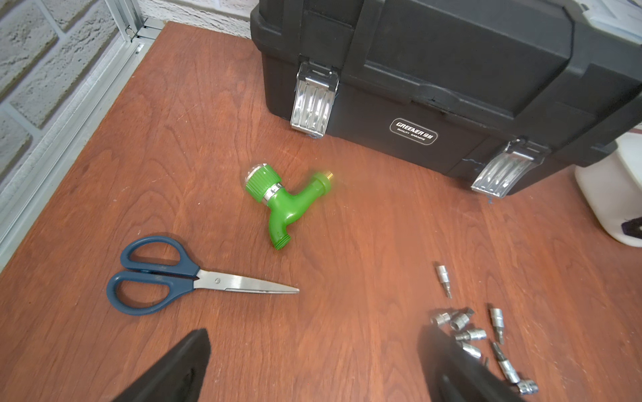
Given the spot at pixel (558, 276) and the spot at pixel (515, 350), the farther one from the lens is the spot at pixel (558, 276).
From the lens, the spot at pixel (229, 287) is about 21.6 cm away.
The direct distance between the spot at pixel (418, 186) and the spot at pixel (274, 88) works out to 23.3 cm.
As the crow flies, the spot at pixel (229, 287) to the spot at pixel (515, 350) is 31.2 cm.
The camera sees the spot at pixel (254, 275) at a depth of 23.0 cm.
